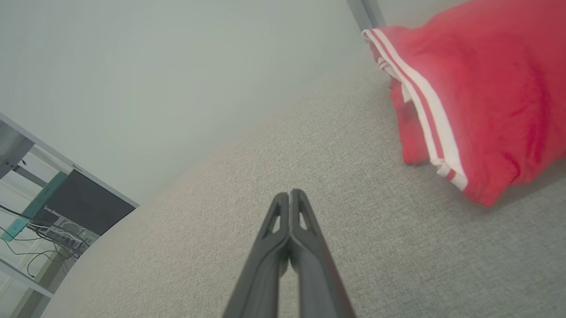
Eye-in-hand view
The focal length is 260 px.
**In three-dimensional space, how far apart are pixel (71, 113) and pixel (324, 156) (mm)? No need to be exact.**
771 mm

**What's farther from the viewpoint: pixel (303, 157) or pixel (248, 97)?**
Pixel (248, 97)

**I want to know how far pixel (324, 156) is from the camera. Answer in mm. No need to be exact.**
267 mm

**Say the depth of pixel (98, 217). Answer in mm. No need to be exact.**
1290 mm

